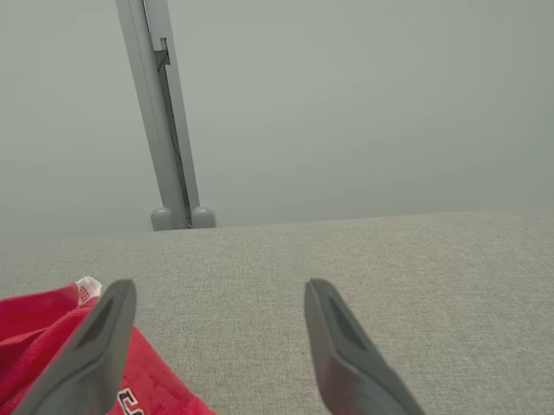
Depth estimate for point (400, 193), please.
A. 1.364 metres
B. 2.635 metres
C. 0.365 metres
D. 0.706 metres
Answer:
D
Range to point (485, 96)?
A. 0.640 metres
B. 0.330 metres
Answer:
A
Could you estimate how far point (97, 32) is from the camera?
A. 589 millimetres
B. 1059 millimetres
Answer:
A
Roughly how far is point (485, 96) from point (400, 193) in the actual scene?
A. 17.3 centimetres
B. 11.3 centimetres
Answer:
A
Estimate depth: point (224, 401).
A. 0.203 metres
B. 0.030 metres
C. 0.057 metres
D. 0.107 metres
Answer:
A
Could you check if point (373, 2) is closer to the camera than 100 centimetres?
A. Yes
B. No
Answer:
A
